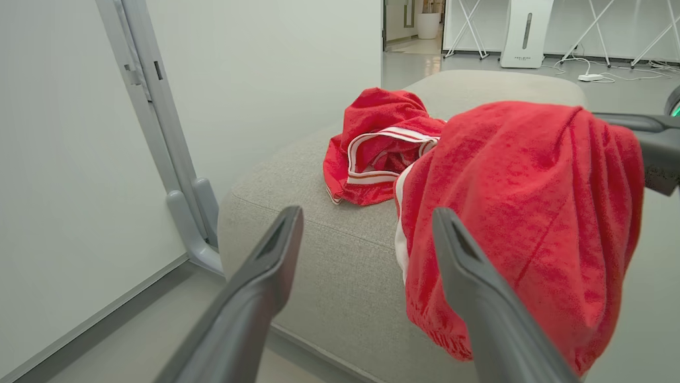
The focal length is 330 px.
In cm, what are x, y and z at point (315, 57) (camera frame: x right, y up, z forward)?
(-7.6, 41.8, 103.0)

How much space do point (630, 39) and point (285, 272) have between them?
3870mm

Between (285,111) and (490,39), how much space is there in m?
3.259

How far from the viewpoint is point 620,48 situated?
2.714 m

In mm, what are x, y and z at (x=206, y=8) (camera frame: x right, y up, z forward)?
(-284, 388, 703)

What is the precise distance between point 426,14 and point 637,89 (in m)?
2.784

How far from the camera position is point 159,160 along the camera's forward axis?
0.694 meters

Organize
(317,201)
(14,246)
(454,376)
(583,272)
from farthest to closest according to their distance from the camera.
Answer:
1. (14,246)
2. (317,201)
3. (454,376)
4. (583,272)

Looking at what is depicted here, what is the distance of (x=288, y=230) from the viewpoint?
0.306 ft

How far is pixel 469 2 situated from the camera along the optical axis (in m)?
3.326

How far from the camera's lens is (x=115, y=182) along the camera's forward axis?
2.057 feet

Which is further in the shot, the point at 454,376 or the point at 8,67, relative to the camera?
the point at 8,67

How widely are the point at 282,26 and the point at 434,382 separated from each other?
89.1cm

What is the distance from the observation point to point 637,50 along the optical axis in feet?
8.682

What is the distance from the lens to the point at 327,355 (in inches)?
19.14

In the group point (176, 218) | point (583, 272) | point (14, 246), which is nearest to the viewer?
point (583, 272)

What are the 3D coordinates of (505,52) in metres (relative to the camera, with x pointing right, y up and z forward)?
(1.567, 1.319, 3.004)

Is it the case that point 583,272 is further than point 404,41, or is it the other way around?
point 404,41

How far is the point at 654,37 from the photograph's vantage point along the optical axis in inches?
99.77

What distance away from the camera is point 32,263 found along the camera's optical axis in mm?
539

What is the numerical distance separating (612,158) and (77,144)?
71.3 cm

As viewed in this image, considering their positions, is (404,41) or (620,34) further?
(404,41)

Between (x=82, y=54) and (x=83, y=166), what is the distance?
0.188 meters
